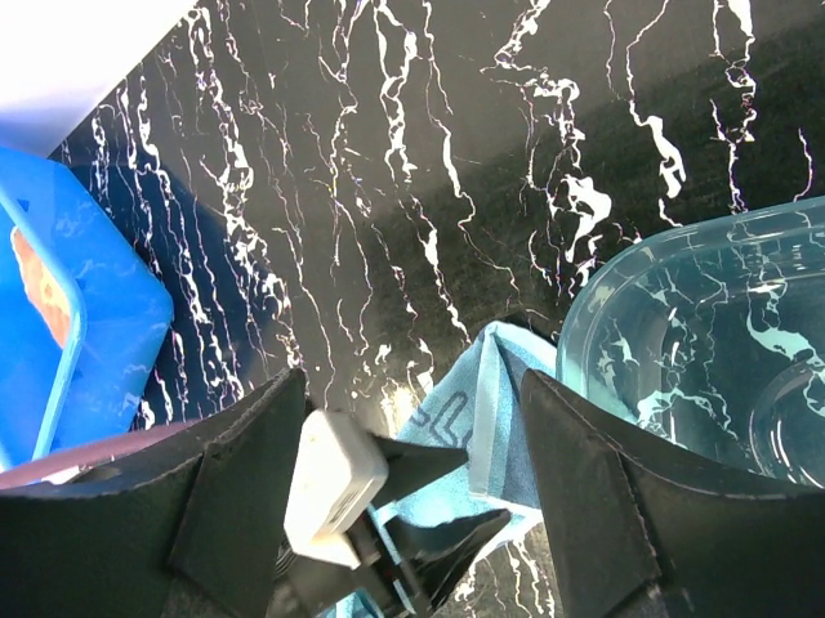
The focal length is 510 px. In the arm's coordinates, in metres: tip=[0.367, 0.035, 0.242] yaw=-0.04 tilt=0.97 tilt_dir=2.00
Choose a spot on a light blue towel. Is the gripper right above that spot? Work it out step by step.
Light blue towel: at (471, 412)
Going straight down, the gripper lands at: (564, 339)
Error right in the picture ≈ -0.096 m
Error up in the picture ≈ -0.068 m
Picture right, in the arm's axes = (cos(yaw), sin(yaw)) = (cos(-0.04), sin(-0.04)) = (0.999, -0.040)
Picture up, in the arm's axes = (-sin(yaw), cos(yaw)) = (0.040, 0.999)
Move = error right · picture right + error up · picture up = -0.096 · (0.999, -0.040) + (-0.068) · (0.040, 0.999) = (-0.099, -0.064) m
New position = tip + move = (0.367, 0.035) + (-0.099, -0.064) = (0.268, -0.029) m
Length of the move = √((-0.099)² + (-0.064)²) = 0.118 m
Lined up (within 0.02 m)? 0.118 ≥ 0.02, so no
